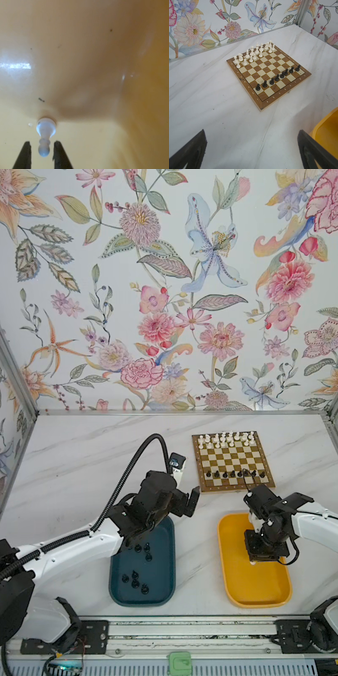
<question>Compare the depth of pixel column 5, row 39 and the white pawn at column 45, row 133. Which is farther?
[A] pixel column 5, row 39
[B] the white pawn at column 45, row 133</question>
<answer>B</answer>
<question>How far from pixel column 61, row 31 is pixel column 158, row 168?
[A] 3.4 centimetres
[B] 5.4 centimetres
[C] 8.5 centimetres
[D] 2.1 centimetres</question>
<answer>C</answer>
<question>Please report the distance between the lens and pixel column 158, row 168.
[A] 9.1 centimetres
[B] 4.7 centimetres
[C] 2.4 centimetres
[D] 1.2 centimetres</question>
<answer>A</answer>
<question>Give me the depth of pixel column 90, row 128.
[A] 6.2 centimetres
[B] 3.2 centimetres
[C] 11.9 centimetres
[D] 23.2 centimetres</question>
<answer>C</answer>
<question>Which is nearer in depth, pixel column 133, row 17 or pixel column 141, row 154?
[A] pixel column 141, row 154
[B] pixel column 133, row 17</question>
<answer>B</answer>
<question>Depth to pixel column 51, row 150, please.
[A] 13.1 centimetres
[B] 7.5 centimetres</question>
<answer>A</answer>
